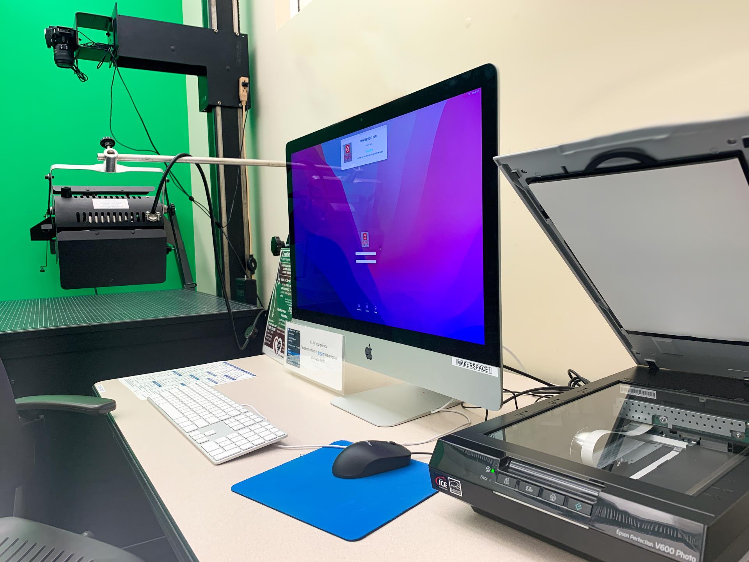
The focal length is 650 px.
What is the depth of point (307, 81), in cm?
180.7
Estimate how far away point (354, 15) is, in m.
1.57
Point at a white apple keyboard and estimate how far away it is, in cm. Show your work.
Position in the image: (214, 421)
Edge pixels: (149, 397), (274, 442)
Apparent size = √((274 - 149)² + (442 - 397)²) = 133 px
Physical size ≈ 20.7 cm
Depth = focal length · physical size / apparent size = 650 · 20.7 / 133 = 101.2 cm
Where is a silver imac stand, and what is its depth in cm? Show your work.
Position in the image: (393, 403)
Edge pixels: (333, 404), (459, 402)
Apparent size = √((459 - 333)² + (404 - 402)²) = 126 px
Physical size ≈ 21.1 cm
Depth = focal length · physical size / apparent size = 650 · 21.1 / 126 = 108.8 cm
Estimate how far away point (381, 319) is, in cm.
105.9
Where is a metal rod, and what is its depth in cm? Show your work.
Position in the image: (196, 160)
Edge pixels: (97, 156), (286, 163)
Apparent size = √((286 - 97)² + (163 - 156)²) = 189 px
Physical size ≈ 41.2 cm
Depth = focal length · physical size / apparent size = 650 · 41.2 / 189 = 141.7 cm
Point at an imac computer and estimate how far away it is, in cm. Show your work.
Position in the image: (406, 244)
Edge pixels: (403, 97), (409, 418)
Apparent size = √((409 - 403)² + (418 - 97)²) = 321 px
Physical size ≈ 48.7 cm
Depth = focal length · physical size / apparent size = 650 · 48.7 / 321 = 98.6 cm
